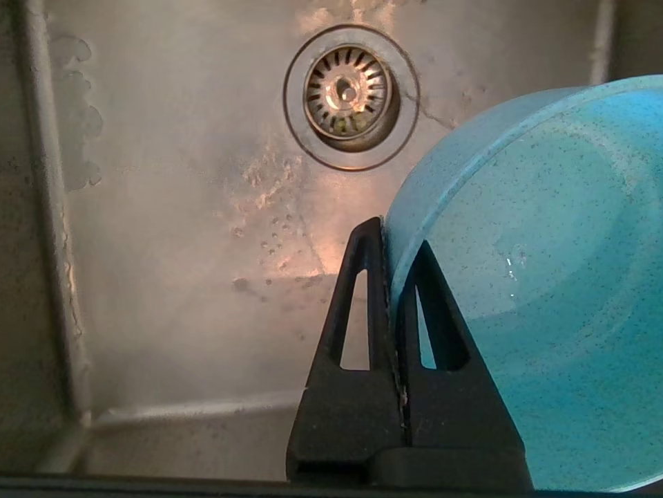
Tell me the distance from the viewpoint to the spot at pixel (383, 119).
0.343 m
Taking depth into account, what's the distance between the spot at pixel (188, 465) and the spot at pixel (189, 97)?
0.271 m
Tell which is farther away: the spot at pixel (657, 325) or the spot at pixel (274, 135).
The spot at pixel (274, 135)
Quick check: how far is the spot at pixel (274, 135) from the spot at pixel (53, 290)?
0.198 m
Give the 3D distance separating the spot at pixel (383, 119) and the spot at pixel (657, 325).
0.238 m
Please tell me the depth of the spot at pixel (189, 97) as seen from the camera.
0.325 m
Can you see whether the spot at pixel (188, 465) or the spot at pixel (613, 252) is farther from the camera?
The spot at pixel (188, 465)
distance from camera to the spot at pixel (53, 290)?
0.329 m
